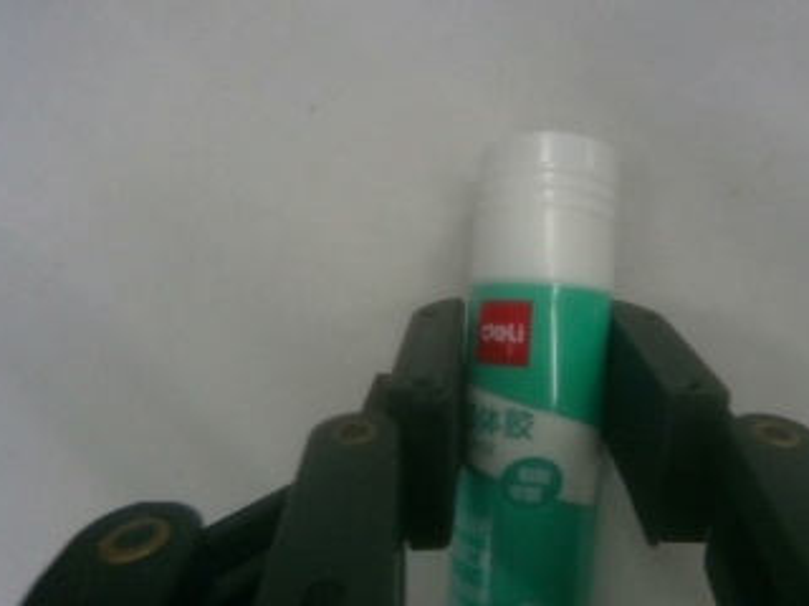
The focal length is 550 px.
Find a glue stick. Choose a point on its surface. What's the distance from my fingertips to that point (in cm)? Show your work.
Where the fingertips would meet: at (525, 335), depth ≈ 11.2 cm
Glue stick: at (539, 296), depth ≈ 8.1 cm
Ahead = object depth - fingertip depth = 8.1 - 11.2 = -3.1 cm
Right of the fingertips ≈ 0.0 cm
Down from the fingertips ≈ -0.7 cm
Distance = √(ahead² + right² + down²) = √((-3.1)² + 0.0² + (-0.7)²) = 3.2 cm
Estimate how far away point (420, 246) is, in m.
0.116
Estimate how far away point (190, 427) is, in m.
0.116
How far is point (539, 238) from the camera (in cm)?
8.2
